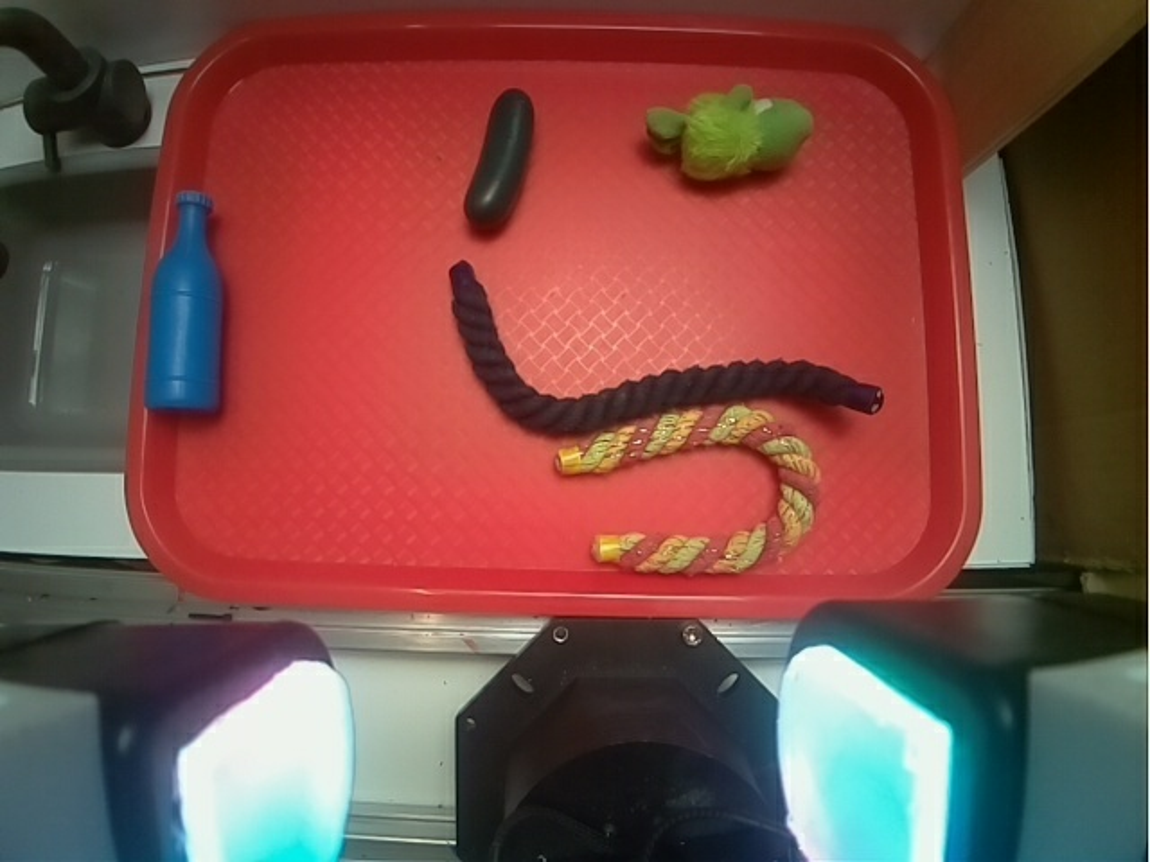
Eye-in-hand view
I'd like the distance from the camera to the red tray seen at column 538, row 586.
27.5 centimetres
I'd like the distance from the camera to the plastic pickle seen at column 498, row 160.
28.6 centimetres
I'd like the distance from the camera to the blue bottle seen at column 185, row 304.
27.3 centimetres
